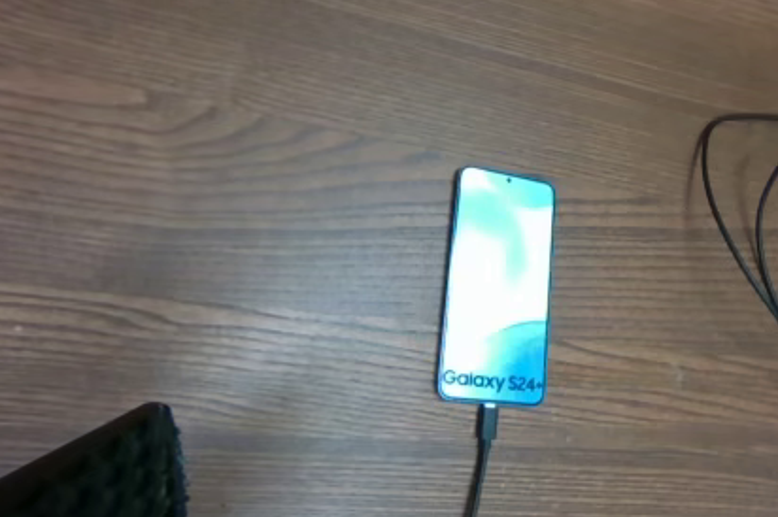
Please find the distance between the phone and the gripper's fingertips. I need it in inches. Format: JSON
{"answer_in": 12.9}

